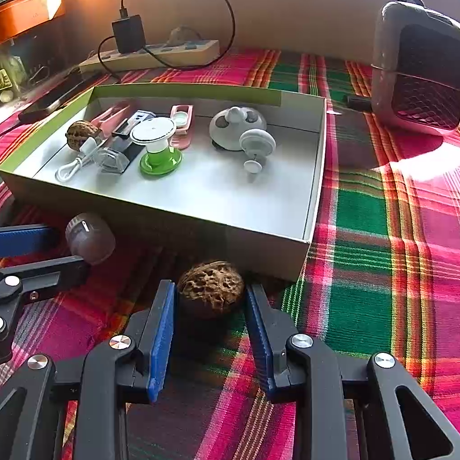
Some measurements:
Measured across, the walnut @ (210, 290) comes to twenty-seven millimetres.
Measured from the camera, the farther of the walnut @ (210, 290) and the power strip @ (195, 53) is the power strip.
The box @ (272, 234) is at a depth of one hundred sixteen millimetres.
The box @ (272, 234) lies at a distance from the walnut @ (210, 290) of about thirty-five millimetres.
